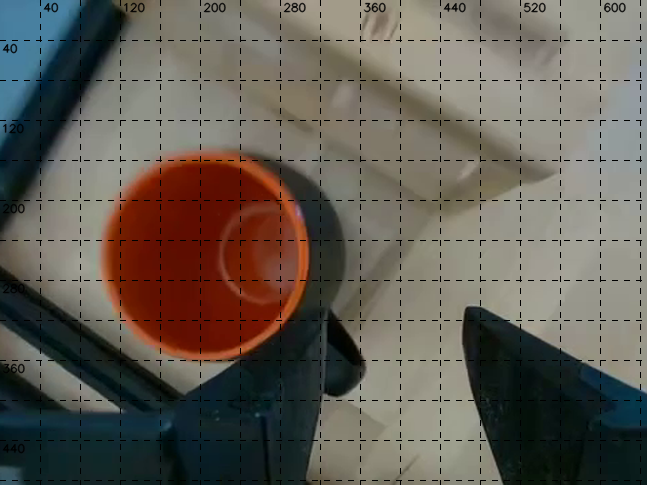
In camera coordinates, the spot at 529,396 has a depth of 7.0 cm.
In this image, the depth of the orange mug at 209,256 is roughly 24.0 cm.
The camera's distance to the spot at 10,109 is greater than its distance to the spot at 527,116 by 19.4 cm.
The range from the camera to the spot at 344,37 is 11.2 cm.
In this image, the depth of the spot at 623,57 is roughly 10.2 cm.
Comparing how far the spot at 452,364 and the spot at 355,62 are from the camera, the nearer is the spot at 355,62.
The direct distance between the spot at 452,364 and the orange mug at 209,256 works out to 16.0 cm.
